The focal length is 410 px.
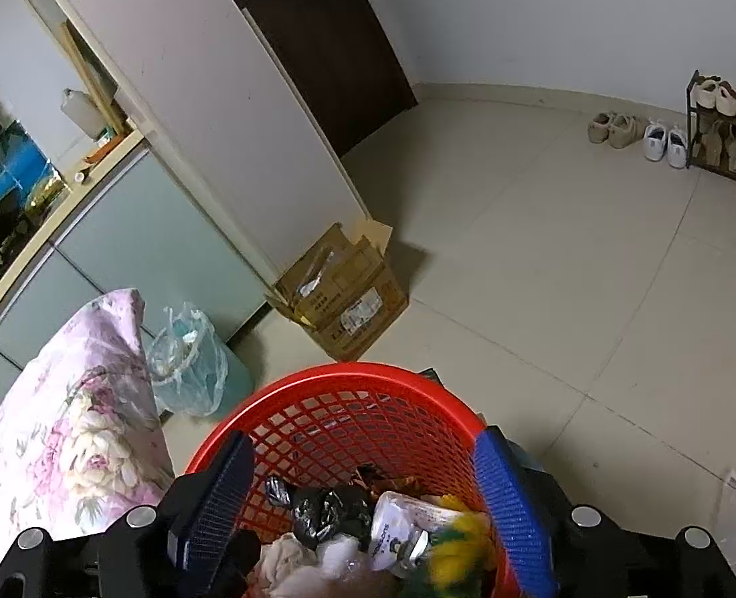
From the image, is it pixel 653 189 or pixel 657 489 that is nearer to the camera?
pixel 657 489

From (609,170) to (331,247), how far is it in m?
0.975

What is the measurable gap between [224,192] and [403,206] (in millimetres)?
774

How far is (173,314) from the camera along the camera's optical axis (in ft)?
3.718

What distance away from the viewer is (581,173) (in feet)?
4.055

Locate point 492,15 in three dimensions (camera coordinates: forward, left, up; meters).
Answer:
(1.433, -0.538, 1.258)

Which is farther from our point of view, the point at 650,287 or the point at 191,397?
the point at 191,397

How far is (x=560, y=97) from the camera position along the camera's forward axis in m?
1.524

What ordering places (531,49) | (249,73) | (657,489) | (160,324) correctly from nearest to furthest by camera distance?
(657,489) < (249,73) < (160,324) < (531,49)

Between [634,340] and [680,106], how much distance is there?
3.504 ft

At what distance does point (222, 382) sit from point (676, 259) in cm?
129.7

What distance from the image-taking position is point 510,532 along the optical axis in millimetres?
79

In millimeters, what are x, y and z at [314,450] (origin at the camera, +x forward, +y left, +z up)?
(268, 37, -103)

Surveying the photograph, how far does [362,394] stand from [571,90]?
1.813 m

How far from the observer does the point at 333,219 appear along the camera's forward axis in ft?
3.681

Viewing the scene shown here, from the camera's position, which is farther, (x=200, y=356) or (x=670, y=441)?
(x=200, y=356)

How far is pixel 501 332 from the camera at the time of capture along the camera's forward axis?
0.988m

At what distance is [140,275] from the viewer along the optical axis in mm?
1083

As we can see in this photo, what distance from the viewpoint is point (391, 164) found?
1.779 meters

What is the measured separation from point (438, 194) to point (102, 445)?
1392 mm

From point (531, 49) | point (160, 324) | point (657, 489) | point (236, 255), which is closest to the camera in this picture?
point (657, 489)

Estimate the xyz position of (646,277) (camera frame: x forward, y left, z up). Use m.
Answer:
(0.889, -0.718, 0.072)

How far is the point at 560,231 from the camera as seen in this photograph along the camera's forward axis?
111.5 centimetres
